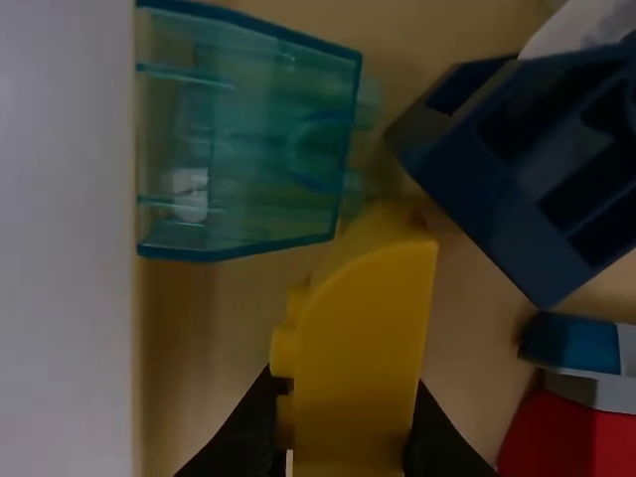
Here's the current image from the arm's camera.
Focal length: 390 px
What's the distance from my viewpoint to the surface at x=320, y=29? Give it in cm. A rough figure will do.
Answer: About 8 cm.
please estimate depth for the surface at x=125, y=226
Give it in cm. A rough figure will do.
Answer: About 9 cm.
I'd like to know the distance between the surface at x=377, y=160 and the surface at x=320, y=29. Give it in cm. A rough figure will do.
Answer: About 3 cm.
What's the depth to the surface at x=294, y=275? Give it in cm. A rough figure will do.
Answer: About 9 cm.
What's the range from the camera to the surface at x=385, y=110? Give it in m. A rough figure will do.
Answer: About 0.08 m.
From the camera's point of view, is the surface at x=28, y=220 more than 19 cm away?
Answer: No.
